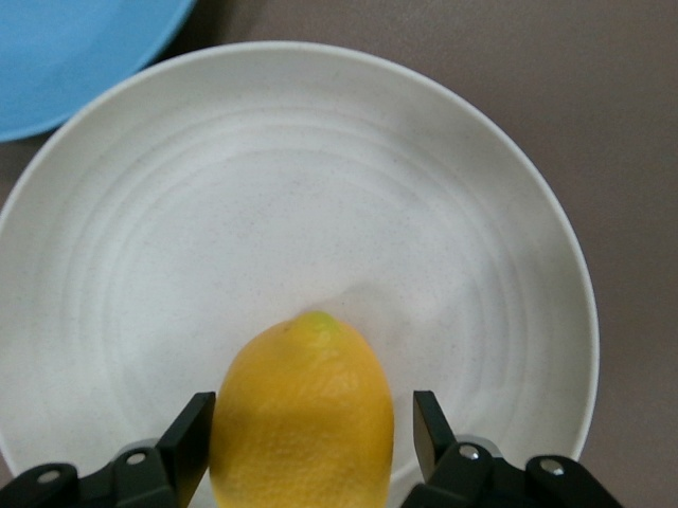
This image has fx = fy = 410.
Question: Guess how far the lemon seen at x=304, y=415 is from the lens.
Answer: 11.7 cm

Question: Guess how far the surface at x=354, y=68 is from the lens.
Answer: 13.0 cm

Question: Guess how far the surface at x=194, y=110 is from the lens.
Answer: 14.1 cm

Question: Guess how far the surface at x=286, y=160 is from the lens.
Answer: 15.4 cm

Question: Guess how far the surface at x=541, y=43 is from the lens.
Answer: 15.5 cm

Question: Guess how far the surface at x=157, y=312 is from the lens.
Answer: 16.6 cm

